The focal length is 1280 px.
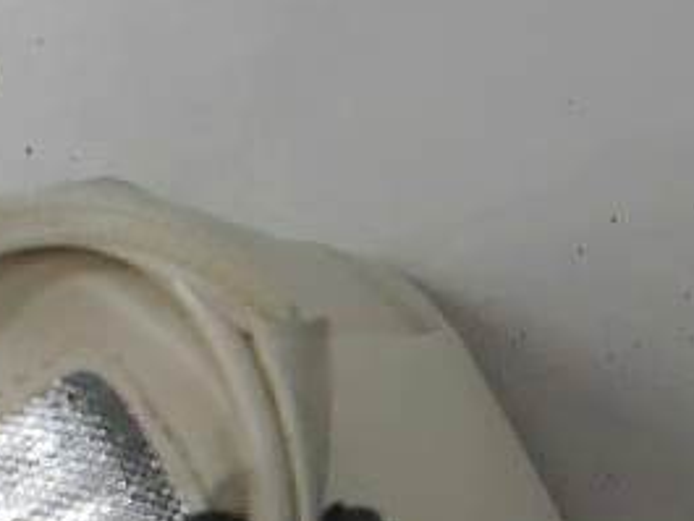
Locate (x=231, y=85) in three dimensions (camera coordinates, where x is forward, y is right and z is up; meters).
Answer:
(0.243, -0.022, 0.033)

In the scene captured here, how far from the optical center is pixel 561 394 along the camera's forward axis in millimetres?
219

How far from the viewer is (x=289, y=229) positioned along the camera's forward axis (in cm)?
23.7

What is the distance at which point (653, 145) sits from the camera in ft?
0.715

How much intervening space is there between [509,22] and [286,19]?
41mm

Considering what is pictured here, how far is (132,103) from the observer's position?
24.9cm

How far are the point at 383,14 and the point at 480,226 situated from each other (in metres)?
0.043

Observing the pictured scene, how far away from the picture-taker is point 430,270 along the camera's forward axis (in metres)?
0.228

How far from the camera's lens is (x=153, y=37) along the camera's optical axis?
249 mm

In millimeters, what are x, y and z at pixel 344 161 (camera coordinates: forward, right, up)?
(235, -1, 18)

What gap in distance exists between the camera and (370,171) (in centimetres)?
23.3

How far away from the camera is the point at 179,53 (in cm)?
24.7

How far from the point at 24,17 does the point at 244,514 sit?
17.1cm

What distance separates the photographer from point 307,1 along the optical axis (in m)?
0.239

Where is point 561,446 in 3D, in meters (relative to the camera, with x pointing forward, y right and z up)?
(0.219, 0.037, -0.032)

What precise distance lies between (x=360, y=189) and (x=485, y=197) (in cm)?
2.3

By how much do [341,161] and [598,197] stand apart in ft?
0.152
